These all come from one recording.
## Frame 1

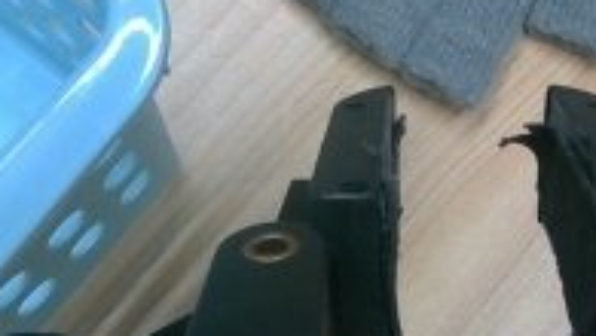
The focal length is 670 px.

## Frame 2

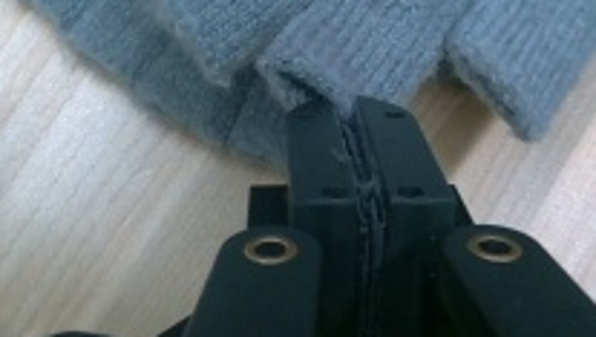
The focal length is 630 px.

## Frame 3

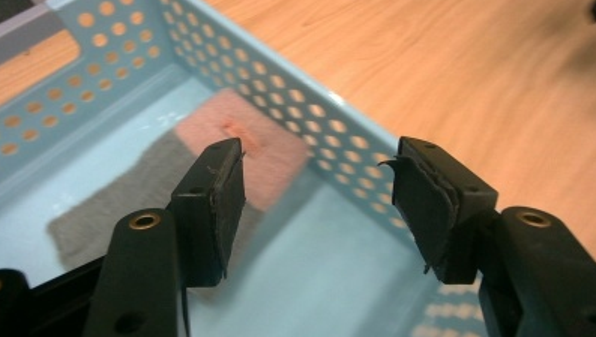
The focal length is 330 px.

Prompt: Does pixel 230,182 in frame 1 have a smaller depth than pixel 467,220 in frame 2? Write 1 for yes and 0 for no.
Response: 0

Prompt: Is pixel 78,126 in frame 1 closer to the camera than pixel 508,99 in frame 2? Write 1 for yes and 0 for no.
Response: 1

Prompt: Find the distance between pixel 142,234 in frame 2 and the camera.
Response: 14.2 cm

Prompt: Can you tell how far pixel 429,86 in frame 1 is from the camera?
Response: 18.4 cm

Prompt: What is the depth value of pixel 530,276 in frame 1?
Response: 17.3 cm

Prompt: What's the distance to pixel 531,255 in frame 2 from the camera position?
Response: 7.6 cm

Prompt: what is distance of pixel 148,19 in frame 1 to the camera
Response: 10.1 cm

